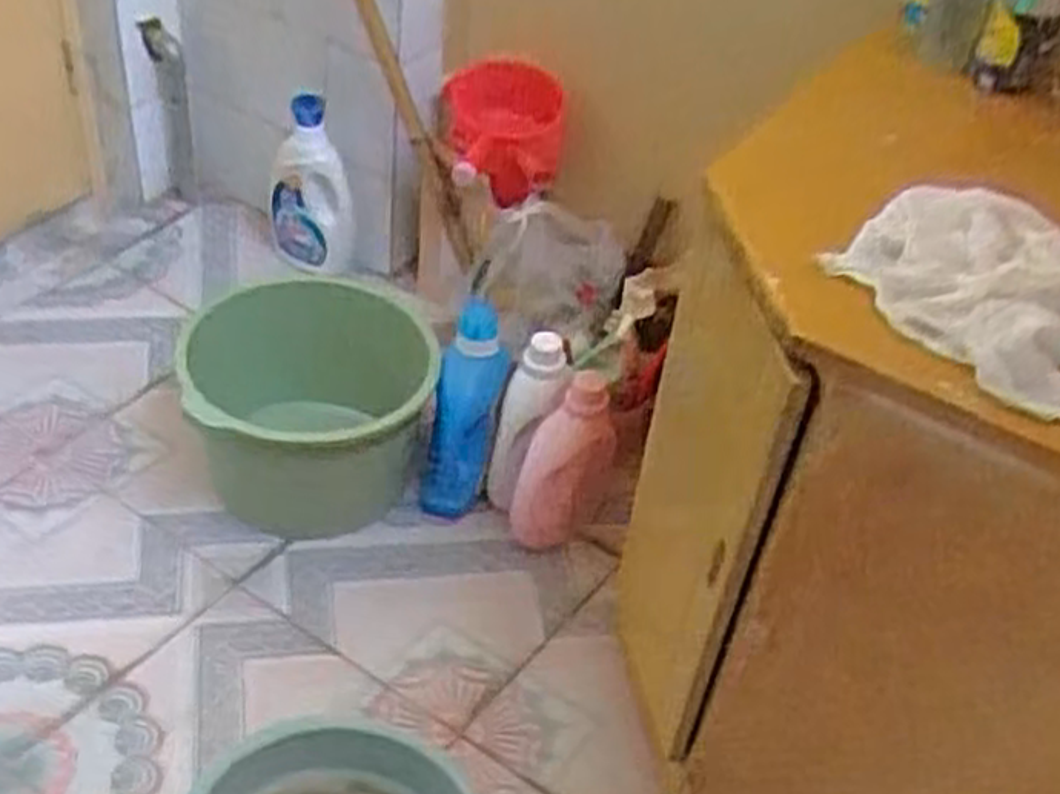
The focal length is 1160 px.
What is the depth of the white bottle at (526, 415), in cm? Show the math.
Endpoints: (561, 336), (487, 499)
True size ≈ 25.9 cm
Size in pixels = √((561 − 487)² + (499 − 336)²) = 179 px
Depth = focal length × true size ÷ size in pixels = 1160 × 25.9 ÷ 179 = 167.8 cm
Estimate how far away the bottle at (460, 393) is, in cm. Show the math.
Endpoints: (488, 301), (445, 518)
True size ≈ 32.2 cm
Size in pixels = √((488 − 445)² + (518 − 301)²) = 221 px
Depth = focal length × true size ÷ size in pixels = 1160 × 32.2 ÷ 221 = 169.0 cm
